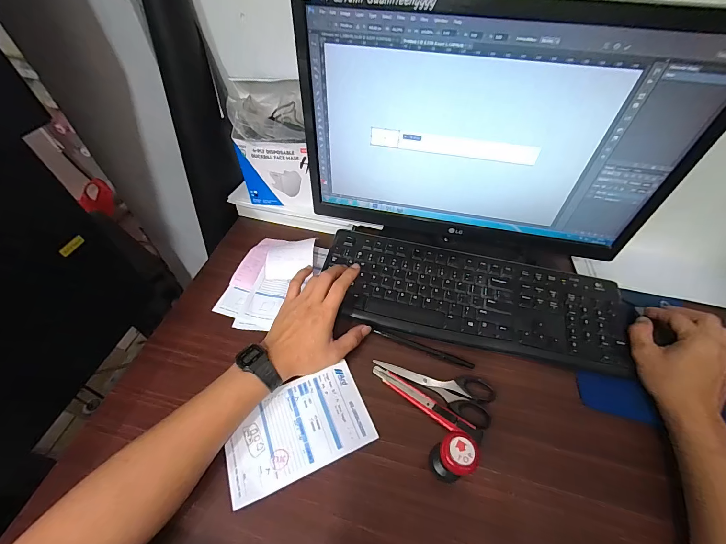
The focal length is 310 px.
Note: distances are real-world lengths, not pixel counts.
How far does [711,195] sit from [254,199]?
0.723 meters

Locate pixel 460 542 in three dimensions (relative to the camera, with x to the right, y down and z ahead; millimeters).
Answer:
(98, 272, 312)

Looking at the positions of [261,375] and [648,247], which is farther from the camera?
[648,247]

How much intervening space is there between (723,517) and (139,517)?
534 mm

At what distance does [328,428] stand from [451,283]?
26.4 centimetres

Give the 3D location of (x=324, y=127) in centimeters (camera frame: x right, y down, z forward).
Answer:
(-4.8, -18.3, 39.3)

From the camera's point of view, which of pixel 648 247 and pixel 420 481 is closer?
pixel 420 481

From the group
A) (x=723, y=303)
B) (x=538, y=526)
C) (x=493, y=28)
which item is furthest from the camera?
(x=723, y=303)

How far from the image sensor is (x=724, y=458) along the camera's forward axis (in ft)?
1.021

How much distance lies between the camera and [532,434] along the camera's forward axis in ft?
1.208

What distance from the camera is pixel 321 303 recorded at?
406 millimetres

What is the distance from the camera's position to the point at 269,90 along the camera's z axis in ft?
1.496

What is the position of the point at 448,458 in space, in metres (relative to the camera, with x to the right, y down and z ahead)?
(0.080, 0.174, 0.291)

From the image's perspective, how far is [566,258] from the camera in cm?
54.0

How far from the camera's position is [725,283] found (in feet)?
1.661

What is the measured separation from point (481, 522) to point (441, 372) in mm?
155

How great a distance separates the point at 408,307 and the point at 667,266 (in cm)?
45.5

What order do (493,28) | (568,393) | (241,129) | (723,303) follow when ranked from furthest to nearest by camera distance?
(723,303)
(241,129)
(568,393)
(493,28)

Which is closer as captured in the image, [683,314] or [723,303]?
[683,314]

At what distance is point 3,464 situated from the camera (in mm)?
511

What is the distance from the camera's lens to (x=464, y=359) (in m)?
0.419

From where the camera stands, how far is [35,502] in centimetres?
32.0

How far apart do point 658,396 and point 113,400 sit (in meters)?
0.655
